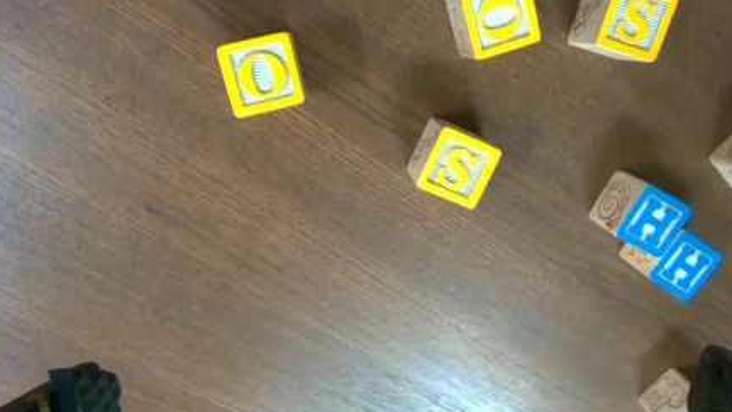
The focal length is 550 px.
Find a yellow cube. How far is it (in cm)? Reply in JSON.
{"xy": [260, 68], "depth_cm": 22.9}
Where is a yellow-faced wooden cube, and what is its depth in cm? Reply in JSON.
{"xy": [456, 160], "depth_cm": 25.0}
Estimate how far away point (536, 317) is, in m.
0.32
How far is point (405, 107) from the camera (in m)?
0.27
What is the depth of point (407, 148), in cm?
27.7
